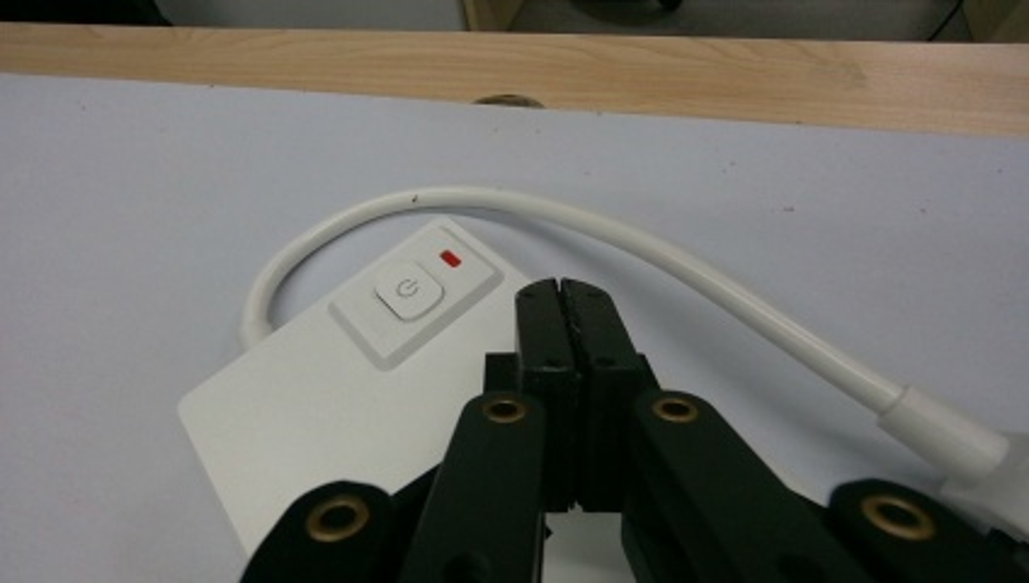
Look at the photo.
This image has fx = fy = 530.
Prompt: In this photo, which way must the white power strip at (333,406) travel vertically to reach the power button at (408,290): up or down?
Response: up

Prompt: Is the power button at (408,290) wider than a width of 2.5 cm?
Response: no

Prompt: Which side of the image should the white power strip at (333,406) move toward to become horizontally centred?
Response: right

